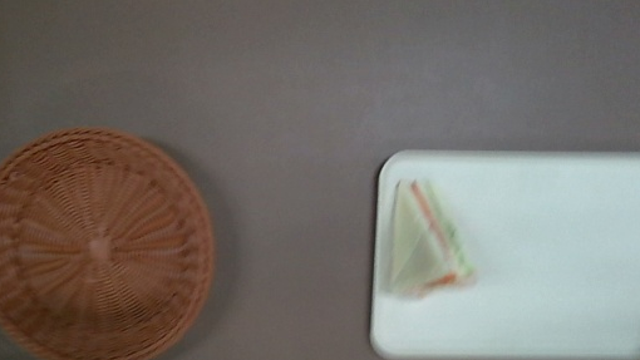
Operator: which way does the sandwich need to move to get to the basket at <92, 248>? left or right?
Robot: left
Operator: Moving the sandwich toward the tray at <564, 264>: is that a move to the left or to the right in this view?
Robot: right
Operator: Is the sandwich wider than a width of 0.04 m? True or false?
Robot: true
